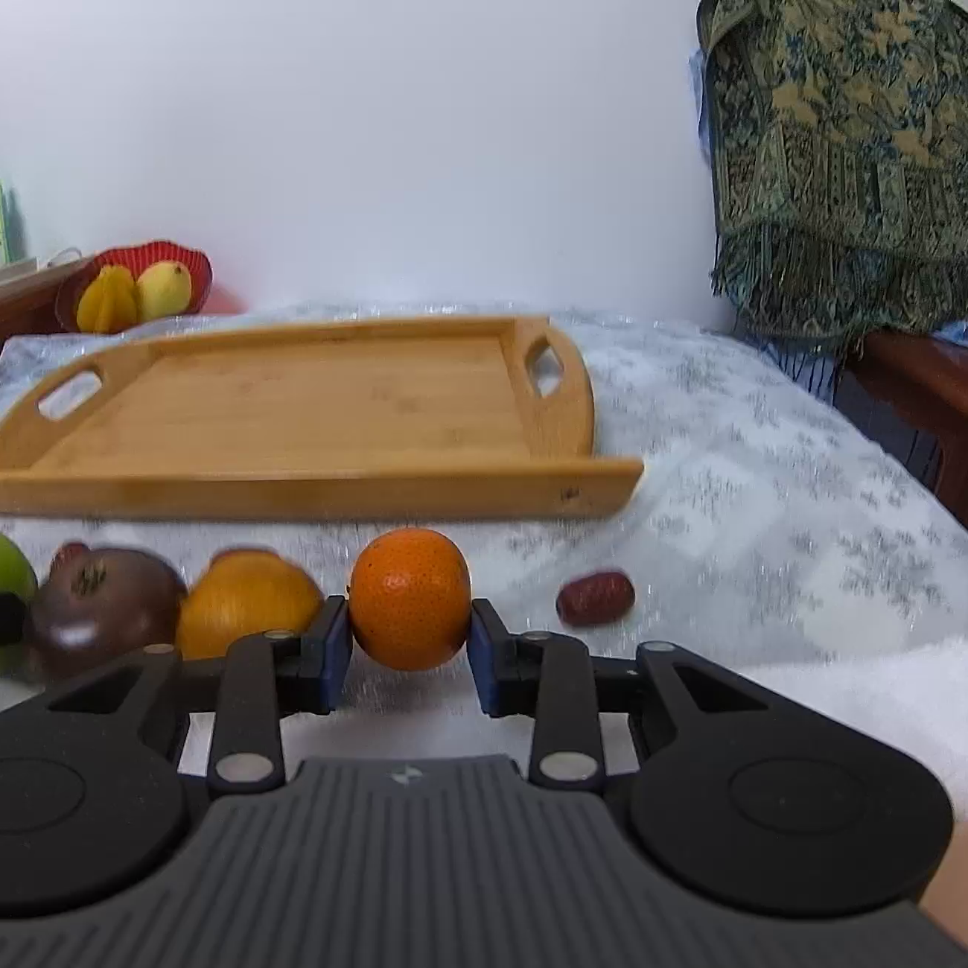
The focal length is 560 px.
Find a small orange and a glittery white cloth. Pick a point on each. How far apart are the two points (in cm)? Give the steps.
Small orange: pixel (409, 583), depth ≈ 12.1 cm
Glittery white cloth: pixel (769, 539), depth ≈ 21.5 cm
Gap in the image plane ≈ 16.5 cm
Depth gap = 21.5 − 12.1 = 9.4 cm
Straight-line distance = √(gap in the image plane² + depth gap²) = √(16.5² + 9.4²) = 19.0 cm
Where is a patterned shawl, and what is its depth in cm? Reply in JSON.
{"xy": [806, 115], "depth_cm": 43.5}
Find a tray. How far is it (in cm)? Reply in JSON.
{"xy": [380, 418], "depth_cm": 31.3}
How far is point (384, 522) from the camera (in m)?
0.240
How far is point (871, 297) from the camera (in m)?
0.505
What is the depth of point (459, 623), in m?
0.123
